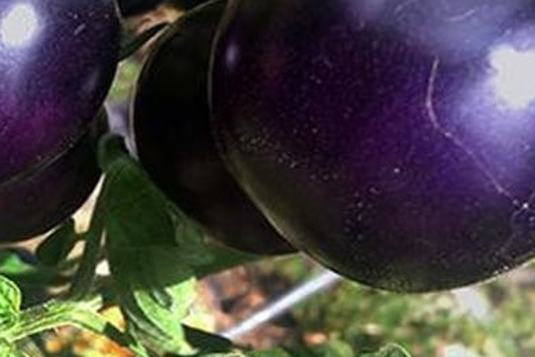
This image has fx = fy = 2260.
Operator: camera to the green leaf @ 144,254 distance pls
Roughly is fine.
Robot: 12 inches
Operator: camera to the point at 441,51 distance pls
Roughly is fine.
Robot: 10 inches
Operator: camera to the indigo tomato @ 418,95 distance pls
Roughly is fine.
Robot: 10 inches
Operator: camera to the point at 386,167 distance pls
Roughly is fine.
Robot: 10 inches
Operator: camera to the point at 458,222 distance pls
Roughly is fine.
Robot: 10 inches
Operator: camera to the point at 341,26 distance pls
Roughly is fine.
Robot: 10 inches
